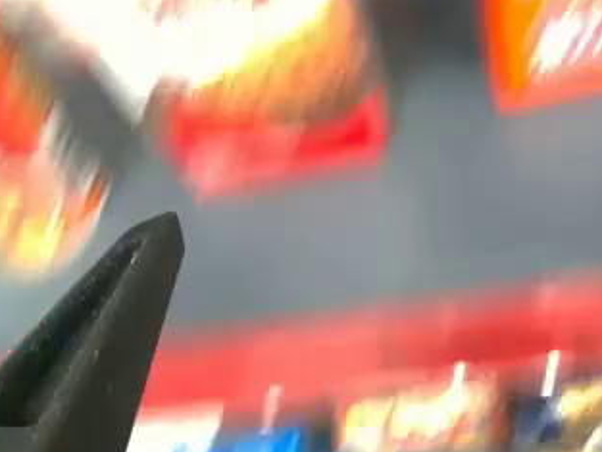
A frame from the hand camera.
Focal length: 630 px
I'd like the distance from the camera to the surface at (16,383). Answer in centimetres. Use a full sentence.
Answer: The surface at (16,383) appears at a camera distance of 8.6 cm.
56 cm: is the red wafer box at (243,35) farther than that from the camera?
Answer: No
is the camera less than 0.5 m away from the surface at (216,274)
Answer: Yes
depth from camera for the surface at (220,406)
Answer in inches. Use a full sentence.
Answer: In camera coordinates, the surface at (220,406) has a depth of 11.0 in.
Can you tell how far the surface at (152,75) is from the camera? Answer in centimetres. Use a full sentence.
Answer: Relative to the camera, the surface at (152,75) sits at a depth of 26.3 cm.
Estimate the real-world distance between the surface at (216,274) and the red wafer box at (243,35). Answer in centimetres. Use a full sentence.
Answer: A string stretched from the surface at (216,274) to the red wafer box at (243,35) would measure 10.5 cm.
